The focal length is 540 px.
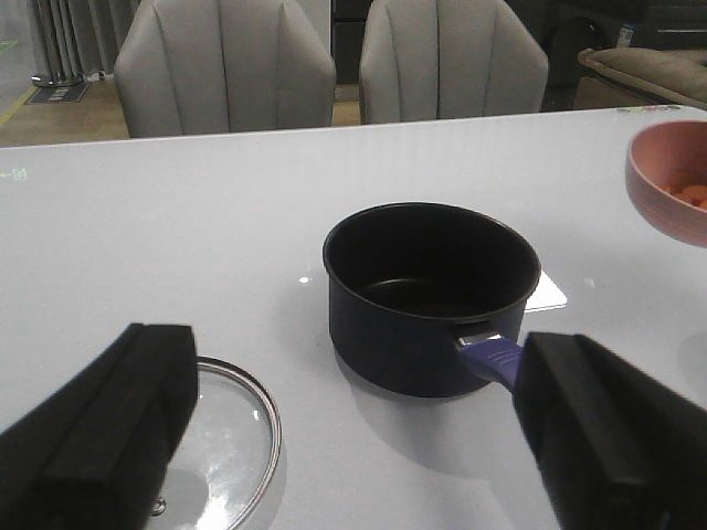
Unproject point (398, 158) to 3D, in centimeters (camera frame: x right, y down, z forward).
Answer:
(6.5, -12.3, 81.1)

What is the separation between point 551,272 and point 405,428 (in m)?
0.257

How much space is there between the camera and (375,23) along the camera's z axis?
1267mm

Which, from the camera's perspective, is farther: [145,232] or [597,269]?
[145,232]

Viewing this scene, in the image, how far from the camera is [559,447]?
87 millimetres

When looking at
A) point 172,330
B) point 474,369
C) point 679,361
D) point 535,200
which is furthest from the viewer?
point 535,200

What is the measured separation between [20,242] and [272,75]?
2.642 ft

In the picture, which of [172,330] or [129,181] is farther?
[129,181]

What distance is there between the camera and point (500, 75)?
1.349 m

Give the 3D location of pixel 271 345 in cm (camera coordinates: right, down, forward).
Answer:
(-7.1, 8.9, 46.0)

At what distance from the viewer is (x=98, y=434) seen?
0.070 m

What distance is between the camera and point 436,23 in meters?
1.348

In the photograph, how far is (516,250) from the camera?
0.442 meters

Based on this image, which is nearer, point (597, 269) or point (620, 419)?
point (620, 419)

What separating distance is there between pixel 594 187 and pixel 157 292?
575 mm

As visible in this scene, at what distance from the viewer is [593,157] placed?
2.722ft

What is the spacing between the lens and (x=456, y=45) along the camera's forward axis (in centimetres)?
135.2

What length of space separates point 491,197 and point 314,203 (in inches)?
9.11

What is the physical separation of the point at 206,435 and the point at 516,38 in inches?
48.23

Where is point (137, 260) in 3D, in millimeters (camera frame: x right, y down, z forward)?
(-226, 20, 566)

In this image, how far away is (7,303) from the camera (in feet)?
1.646

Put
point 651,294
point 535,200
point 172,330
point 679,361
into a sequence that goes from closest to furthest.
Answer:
point 172,330
point 679,361
point 651,294
point 535,200

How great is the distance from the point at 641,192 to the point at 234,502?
36.7cm
